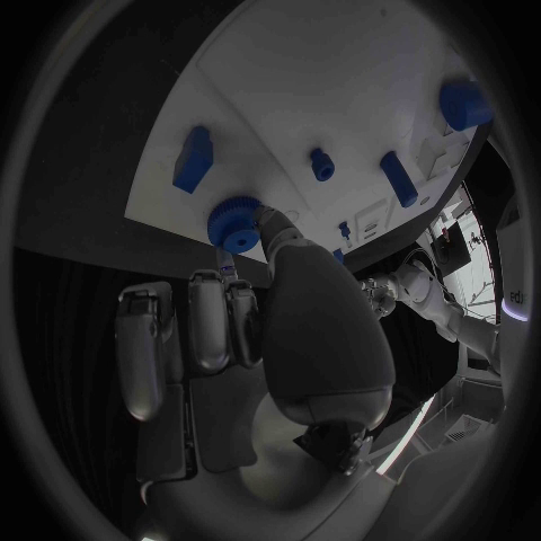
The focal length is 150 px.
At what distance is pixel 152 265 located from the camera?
169 mm

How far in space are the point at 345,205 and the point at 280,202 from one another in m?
0.092

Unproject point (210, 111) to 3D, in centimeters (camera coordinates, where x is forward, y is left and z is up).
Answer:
(5.9, 2.9, 6.6)

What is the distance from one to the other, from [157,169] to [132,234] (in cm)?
7.9

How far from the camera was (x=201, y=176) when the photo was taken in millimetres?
67

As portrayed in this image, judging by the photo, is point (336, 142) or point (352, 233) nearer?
point (336, 142)

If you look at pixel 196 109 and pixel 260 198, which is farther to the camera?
pixel 260 198

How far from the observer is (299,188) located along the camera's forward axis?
111mm

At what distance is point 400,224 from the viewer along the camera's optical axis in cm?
27.0

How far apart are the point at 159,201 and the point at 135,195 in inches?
0.75

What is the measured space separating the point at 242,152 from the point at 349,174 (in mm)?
85

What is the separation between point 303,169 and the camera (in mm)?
95

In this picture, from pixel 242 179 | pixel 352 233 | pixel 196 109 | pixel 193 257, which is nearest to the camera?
pixel 196 109

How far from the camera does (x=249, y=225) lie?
4.88 inches

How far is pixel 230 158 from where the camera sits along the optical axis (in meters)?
0.087

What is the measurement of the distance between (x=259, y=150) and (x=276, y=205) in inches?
2.25

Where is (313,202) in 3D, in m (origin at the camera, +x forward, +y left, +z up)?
(0.130, -0.043, 0.049)

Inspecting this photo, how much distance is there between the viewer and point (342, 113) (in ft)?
0.202

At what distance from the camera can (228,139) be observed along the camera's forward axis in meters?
0.075

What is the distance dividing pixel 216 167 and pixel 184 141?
0.026 meters

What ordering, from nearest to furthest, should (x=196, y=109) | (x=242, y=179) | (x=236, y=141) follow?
(x=196, y=109) → (x=236, y=141) → (x=242, y=179)

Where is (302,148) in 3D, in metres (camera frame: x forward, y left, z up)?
(0.080, -0.022, 0.060)
